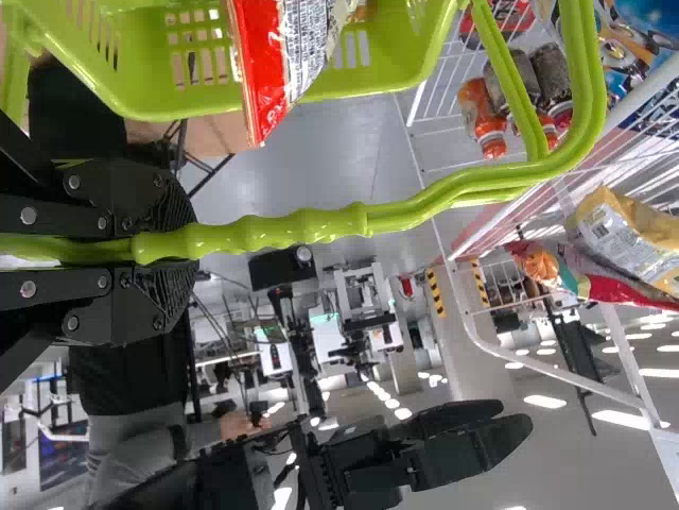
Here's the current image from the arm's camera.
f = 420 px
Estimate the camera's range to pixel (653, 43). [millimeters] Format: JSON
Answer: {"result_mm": 391}
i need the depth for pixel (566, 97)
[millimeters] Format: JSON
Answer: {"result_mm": 630}
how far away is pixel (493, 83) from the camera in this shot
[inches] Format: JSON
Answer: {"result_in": 25.2}
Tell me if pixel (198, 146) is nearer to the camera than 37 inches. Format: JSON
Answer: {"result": false}
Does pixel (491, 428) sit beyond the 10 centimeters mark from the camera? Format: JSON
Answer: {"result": true}
